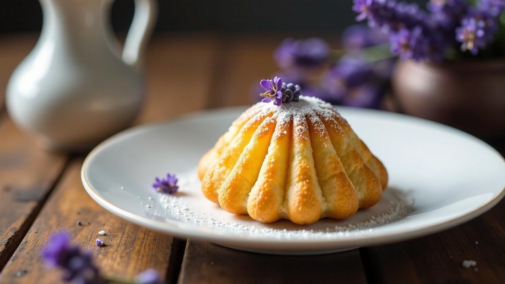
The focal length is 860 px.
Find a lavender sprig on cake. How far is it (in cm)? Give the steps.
Position in the image: (279, 91)
Edges: (261, 86), (301, 94)
Apparent size = √((301 − 261)² + (94 − 86)²) = 41 px
Physical size ≈ 1.9 cm
Depth = focal length × physical size ÷ apparent size = 860 × 1.9 ÷ 41 = 39.9 cm
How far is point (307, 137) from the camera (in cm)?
40.3
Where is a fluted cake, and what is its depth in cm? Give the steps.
Position in the image: (292, 164)
Edges: (199, 163), (384, 167)
Apparent size = √((384 − 199)² + (167 − 163)²) = 185 px
Physical size ≈ 8.6 cm
Depth = focal length × physical size ÷ apparent size = 860 × 8.6 ÷ 185 = 40.0 cm
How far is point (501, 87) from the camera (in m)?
0.510
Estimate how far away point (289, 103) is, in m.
0.418
